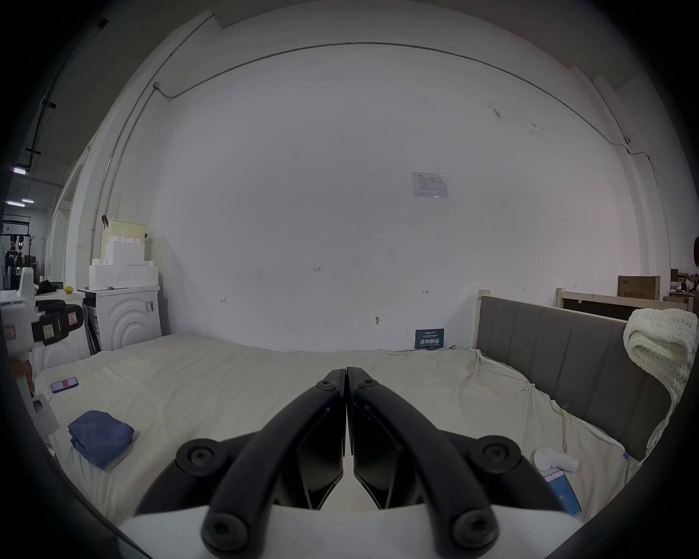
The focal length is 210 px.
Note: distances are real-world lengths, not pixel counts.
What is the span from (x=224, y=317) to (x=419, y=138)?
1.734 meters

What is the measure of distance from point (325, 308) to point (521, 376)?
3.297 ft

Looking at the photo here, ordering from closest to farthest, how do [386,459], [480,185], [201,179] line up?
[386,459]
[480,185]
[201,179]

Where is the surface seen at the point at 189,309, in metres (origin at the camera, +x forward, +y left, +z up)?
(1.211, 1.177, -0.216)

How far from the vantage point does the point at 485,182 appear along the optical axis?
1.082 metres

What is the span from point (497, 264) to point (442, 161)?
2.449 feet

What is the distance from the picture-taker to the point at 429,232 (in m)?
1.117

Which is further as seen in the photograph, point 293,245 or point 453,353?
point 293,245

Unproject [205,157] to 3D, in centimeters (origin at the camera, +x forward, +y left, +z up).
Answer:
(118.8, 115.3, 97.6)

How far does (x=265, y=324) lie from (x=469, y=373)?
1114 millimetres

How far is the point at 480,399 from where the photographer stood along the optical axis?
52.3cm

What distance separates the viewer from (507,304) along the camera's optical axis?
0.754m

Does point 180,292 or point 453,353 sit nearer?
point 453,353

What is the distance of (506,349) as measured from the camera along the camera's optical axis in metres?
0.706

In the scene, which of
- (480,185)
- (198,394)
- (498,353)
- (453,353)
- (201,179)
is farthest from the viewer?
(201,179)

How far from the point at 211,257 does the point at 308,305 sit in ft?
2.495

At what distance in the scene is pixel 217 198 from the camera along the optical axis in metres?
1.186

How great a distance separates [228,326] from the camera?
3.902 feet

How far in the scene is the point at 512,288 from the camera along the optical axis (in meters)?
1.089

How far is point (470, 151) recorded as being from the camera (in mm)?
1079

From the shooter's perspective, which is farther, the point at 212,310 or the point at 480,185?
the point at 212,310

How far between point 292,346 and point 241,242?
723mm

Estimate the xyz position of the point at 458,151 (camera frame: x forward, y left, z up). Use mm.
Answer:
(1086, -727, 858)
